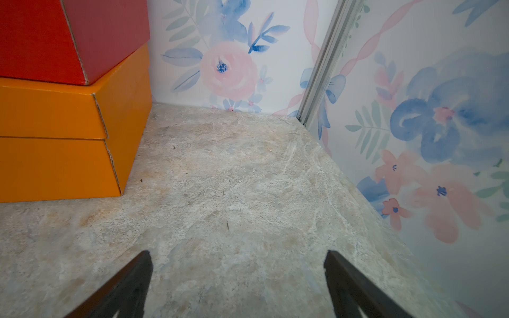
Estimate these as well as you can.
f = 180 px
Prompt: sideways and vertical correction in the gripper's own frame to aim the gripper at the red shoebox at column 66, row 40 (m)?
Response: You'd move 0.127 m to the left and 0.102 m up.

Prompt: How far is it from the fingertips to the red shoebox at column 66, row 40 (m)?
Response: 0.183 m from the fingertips.

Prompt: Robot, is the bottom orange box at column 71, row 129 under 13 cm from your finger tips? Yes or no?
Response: No.

